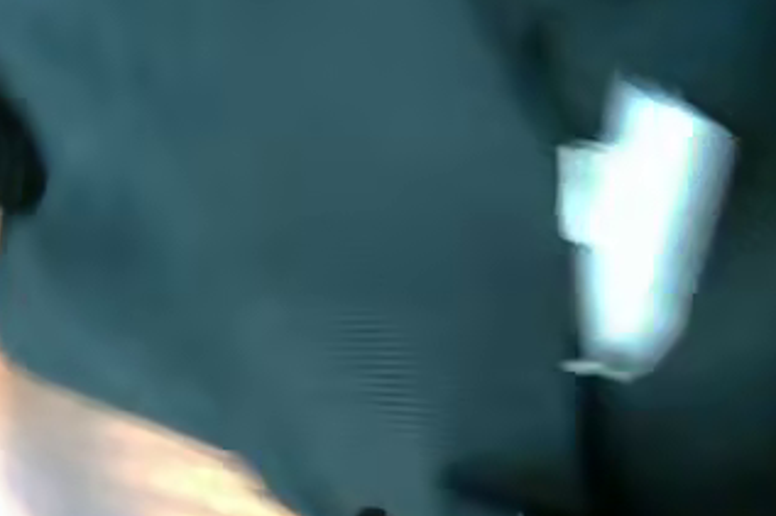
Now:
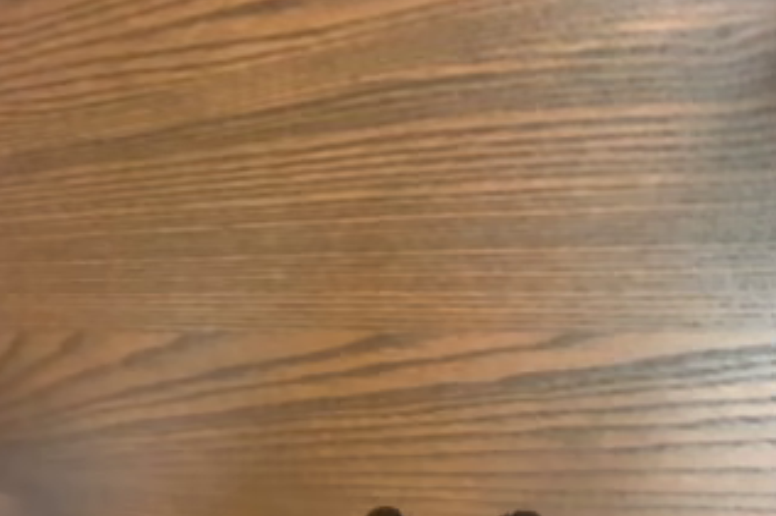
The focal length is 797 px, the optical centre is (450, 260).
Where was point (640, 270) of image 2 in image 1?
out of view
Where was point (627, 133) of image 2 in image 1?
out of view
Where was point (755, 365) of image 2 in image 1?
out of view
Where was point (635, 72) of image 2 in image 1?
out of view
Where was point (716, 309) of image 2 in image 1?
out of view
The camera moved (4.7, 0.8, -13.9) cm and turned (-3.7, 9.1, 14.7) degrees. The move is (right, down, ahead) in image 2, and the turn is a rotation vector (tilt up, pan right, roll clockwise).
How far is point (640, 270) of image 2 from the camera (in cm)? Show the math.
Match in image 1: out of view, so can't triangulate
Estimated depth ≈ 24.1 cm
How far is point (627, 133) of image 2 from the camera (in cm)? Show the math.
Match in image 1: out of view, so can't triangulate
Estimated depth ≈ 22.3 cm
